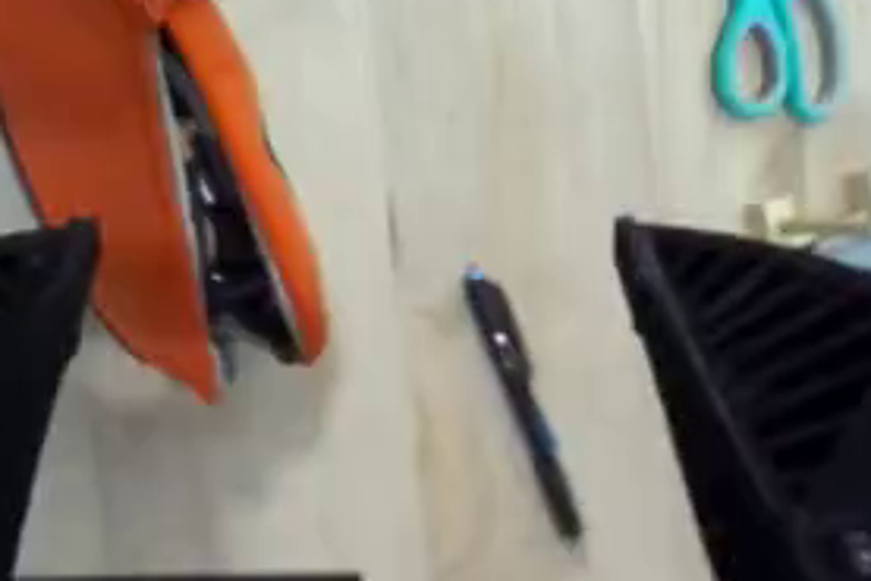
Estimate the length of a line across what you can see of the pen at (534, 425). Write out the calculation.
Actual span: about 13.7 cm
Endpoints: (476, 269), (578, 543)
Span in pixels = sqrt((578 - 476)^2 + (543 - 269)^2) = 292 px
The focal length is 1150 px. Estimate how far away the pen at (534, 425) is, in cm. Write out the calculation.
Distance from the camera = focal length * actual span / span in pixels = 1150 * 13.7 / 292 = 54.0 cm
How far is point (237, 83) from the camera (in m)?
0.374
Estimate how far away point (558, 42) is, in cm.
52.8
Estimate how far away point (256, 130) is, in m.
0.378
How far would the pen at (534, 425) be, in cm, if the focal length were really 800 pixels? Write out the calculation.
Distance from the camera = focal length * actual span / span in pixels = 800 * 13.7 / 292 = 37.5 cm
